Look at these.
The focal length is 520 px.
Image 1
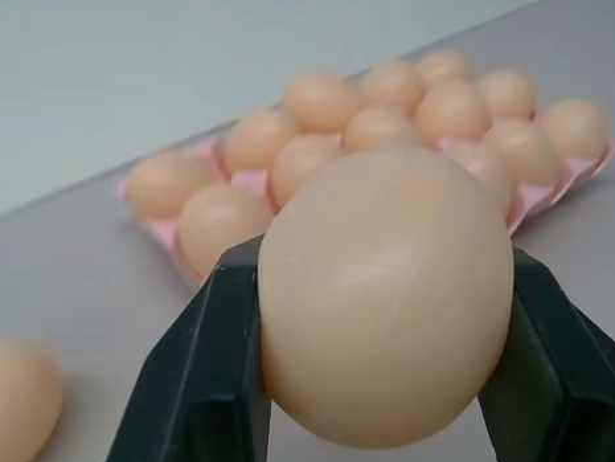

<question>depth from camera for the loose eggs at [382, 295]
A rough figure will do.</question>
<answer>Depth: 7 cm.</answer>
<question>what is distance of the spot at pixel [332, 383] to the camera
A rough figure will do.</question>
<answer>7 cm.</answer>
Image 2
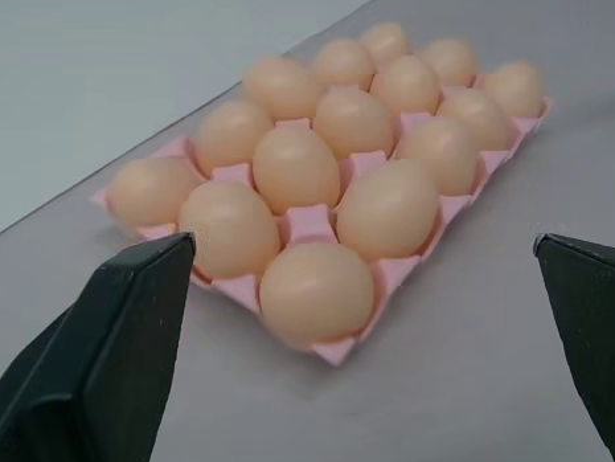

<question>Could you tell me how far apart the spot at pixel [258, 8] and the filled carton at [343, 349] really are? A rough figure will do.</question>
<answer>The distance is about 37 cm.</answer>
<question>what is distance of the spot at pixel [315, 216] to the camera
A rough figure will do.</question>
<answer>The spot at pixel [315, 216] sits about 21 cm away.</answer>
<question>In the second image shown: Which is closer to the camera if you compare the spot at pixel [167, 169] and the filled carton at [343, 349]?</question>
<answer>Should be the filled carton at [343, 349].</answer>
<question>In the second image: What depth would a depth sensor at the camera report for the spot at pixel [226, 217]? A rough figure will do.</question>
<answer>I'd estimate 20 cm.</answer>
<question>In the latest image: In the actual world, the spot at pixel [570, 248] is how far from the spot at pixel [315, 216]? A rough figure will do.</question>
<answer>Around 13 cm.</answer>
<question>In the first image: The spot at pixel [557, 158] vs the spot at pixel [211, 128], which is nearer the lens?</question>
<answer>The nearer one is the spot at pixel [557, 158].</answer>
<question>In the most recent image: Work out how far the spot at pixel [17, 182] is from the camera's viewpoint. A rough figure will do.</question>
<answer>About 28 cm.</answer>
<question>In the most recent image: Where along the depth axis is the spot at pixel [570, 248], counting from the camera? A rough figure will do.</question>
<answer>Depth: 9 cm.</answer>
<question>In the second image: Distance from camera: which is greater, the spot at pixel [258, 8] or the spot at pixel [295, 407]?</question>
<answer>The spot at pixel [258, 8] is farther.</answer>
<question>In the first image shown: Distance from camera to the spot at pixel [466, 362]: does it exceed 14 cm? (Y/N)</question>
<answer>N</answer>
